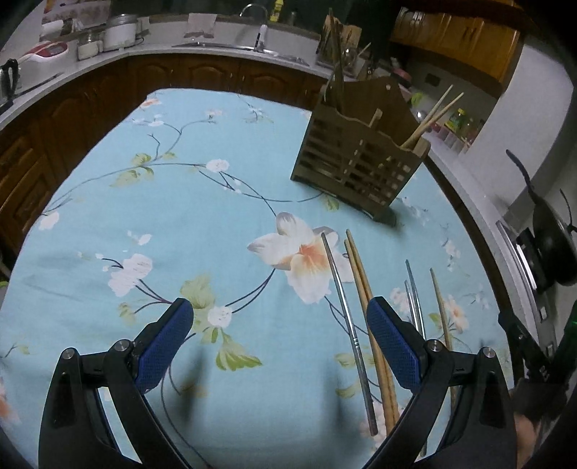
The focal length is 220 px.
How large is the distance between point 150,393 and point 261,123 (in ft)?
1.458

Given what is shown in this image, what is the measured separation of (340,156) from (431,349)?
244mm

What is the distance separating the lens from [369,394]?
15.1 centimetres

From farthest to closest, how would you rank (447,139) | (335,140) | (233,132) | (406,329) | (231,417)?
(447,139), (233,132), (335,140), (231,417), (406,329)

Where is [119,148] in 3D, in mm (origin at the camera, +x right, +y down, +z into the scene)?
(-243, -136, 258)

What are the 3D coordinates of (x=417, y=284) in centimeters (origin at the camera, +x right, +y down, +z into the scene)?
(18.4, 6.2, 24.8)

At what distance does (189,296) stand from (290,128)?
0.378 m

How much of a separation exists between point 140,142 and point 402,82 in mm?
1744

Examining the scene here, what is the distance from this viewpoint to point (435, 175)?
0.555 meters

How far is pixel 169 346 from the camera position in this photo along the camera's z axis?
8.0 cm

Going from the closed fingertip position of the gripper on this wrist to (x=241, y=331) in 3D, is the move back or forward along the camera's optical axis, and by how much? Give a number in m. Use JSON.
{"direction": "forward", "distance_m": 0.034}

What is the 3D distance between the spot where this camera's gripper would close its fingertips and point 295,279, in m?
0.080

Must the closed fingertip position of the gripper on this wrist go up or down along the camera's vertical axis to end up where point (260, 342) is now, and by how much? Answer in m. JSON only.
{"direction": "down", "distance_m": 0.049}

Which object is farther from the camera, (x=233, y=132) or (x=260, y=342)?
(x=233, y=132)

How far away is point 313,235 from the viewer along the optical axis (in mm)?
249

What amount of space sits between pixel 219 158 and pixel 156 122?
173 millimetres

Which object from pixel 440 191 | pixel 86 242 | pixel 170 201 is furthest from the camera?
pixel 440 191

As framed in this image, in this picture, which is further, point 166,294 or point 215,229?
point 215,229

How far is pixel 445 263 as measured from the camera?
293 mm

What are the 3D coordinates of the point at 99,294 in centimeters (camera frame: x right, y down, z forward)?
(-15.3, 4.9, 14.1)

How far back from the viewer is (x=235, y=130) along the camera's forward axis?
13.95 inches

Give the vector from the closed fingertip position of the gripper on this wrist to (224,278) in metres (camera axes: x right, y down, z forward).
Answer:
(-0.046, 0.002, 0.058)

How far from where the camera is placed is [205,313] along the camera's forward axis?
0.165 meters

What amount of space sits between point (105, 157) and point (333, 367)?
0.385 metres

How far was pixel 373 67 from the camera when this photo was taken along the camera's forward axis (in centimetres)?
113.0

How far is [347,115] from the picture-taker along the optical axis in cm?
26.6

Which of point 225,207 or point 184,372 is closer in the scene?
point 184,372
